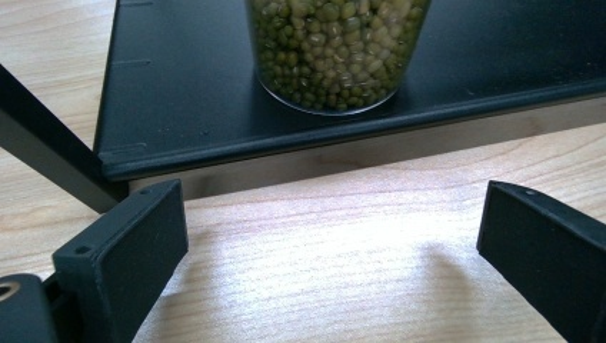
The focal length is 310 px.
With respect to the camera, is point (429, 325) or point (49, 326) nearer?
point (49, 326)

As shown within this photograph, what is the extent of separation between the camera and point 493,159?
0.12 metres

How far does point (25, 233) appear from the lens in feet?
0.35

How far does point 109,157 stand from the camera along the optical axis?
0.10m

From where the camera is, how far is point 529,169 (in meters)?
0.12

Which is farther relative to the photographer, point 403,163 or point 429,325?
point 403,163

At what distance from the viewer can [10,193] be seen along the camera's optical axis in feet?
0.37

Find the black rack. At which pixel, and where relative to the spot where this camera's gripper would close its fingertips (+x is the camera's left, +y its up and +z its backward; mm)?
(179, 106), offset (58, 33, -8)

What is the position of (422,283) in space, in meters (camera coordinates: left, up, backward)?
(-0.038, -0.036, -0.099)

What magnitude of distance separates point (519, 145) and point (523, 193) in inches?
2.62

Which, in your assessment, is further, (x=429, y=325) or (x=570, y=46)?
(x=570, y=46)

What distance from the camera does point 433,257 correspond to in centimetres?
10.3

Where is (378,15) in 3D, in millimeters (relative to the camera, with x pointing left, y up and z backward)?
(-22, 45, -89)

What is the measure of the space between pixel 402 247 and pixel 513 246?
0.116ft

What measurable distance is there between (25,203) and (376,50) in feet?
0.44

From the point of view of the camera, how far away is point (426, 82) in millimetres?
130

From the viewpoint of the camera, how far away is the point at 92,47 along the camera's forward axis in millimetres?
157

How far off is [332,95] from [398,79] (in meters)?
0.03
